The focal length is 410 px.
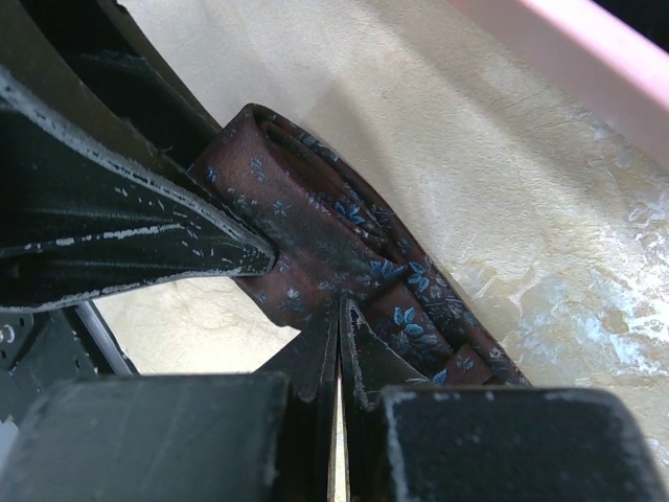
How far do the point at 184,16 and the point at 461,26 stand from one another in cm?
13.7

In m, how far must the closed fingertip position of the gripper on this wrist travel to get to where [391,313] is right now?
0.02

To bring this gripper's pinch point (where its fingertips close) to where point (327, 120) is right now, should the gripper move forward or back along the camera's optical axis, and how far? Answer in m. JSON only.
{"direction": "forward", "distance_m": 0.022}

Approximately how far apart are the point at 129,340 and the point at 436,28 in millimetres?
233

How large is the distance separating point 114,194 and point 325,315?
66mm

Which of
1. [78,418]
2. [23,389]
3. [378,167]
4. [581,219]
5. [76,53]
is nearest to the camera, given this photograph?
[78,418]

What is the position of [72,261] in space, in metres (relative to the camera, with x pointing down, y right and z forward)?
(0.001, -0.079, 0.118)

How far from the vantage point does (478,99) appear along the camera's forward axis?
14.4cm

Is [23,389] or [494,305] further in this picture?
[23,389]

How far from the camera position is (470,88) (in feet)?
0.47

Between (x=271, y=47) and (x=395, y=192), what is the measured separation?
0.284ft

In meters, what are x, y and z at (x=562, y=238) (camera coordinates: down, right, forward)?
(-0.006, 0.074, 0.137)

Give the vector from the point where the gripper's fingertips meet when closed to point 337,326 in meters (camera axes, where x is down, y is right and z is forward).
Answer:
(0.001, 0.000, -0.035)

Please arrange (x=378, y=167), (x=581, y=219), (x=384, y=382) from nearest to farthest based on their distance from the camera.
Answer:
(x=384, y=382) < (x=581, y=219) < (x=378, y=167)

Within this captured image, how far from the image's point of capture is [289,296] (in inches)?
5.76

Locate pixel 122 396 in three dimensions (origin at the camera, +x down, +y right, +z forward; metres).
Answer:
(0.011, -0.018, 0.033)

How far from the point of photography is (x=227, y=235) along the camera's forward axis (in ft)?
0.41

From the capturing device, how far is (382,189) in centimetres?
16.4

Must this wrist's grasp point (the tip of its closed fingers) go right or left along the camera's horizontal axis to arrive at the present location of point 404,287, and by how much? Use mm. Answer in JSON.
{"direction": "right", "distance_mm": 23}

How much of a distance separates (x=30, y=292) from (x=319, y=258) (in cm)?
8.2

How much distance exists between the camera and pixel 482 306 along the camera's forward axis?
0.497ft

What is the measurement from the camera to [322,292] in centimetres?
14.4

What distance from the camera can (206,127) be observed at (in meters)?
0.13

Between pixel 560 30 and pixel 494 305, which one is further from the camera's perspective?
pixel 494 305

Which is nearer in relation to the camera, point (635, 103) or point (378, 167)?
point (635, 103)

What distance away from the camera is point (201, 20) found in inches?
7.67

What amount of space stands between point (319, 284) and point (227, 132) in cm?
5.8
